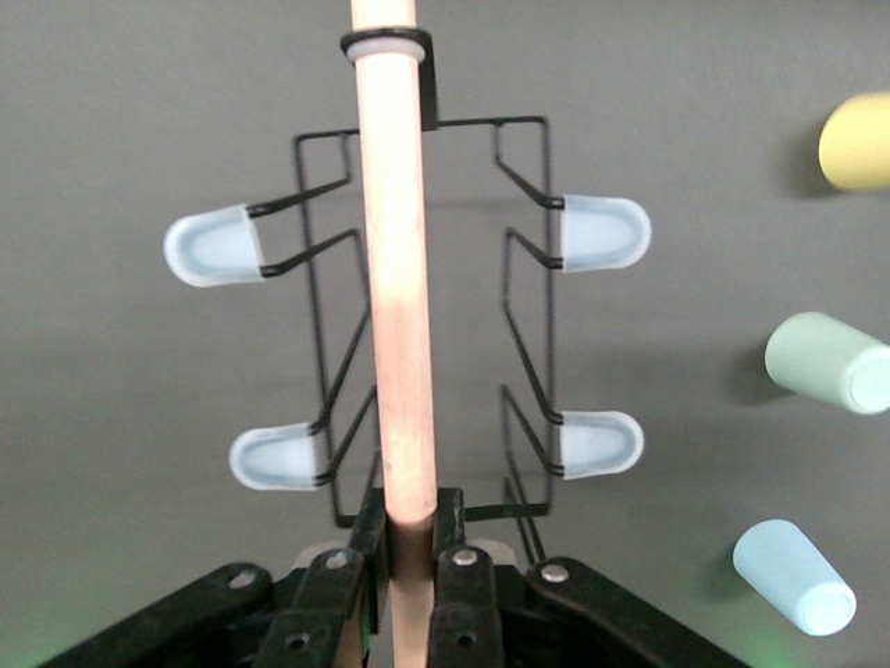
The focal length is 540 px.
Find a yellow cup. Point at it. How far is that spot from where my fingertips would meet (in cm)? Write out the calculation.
Where the fingertips would meet: pixel (415, 543), depth ≈ 16.4 cm
Yellow cup: pixel (854, 145), depth ≈ 41.4 cm
Forward = object depth − fingertip depth = 41.4 − 16.4 = 25.0 cm
Right of the fingertips ≈ 32.4 cm
Down from the fingertips ≈ -21.3 cm
Straight-line distance = √(forward² + right² + down²) = √(25.0² + 32.4² + (-21.3)²) = 46.1 cm
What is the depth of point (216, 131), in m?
0.413
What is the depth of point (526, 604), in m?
0.110
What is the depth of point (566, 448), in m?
0.162
